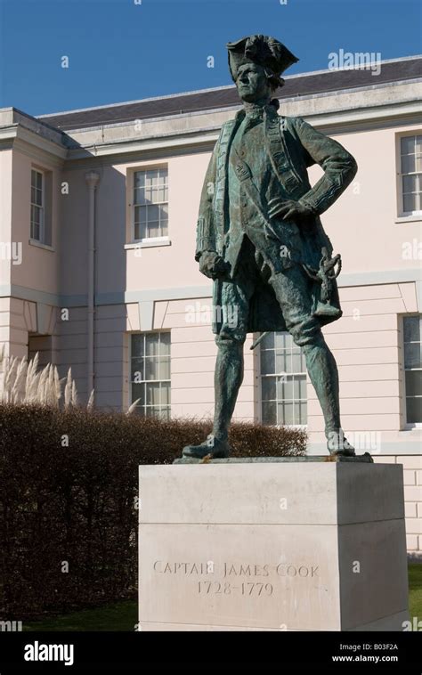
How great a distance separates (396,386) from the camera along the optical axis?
20.2 m

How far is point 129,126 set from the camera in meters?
23.4

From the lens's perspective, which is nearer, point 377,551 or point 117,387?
point 377,551

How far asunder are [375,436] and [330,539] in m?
13.9

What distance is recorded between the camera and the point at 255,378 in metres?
21.6

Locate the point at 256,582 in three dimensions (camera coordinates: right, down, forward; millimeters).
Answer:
(299, 1601, 6672)

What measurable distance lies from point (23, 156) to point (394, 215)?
8.18 m

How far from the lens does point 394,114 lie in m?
20.6

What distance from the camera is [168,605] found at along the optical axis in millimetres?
6949

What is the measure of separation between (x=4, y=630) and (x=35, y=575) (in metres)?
1.10

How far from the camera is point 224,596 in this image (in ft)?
22.2

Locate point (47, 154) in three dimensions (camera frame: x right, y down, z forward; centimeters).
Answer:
(-372, -416, 2327)

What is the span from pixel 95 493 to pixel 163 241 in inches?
424

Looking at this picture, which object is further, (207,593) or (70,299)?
(70,299)

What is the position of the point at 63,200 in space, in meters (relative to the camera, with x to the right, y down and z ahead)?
(-3.46, -3.20, 23.97)

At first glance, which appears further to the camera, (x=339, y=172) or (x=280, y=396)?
(x=280, y=396)

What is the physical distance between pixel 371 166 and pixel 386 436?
216 inches

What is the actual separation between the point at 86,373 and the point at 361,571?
17003 millimetres

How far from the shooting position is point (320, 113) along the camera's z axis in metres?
21.3

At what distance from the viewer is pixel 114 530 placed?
42.8 ft

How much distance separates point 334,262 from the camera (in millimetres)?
7355
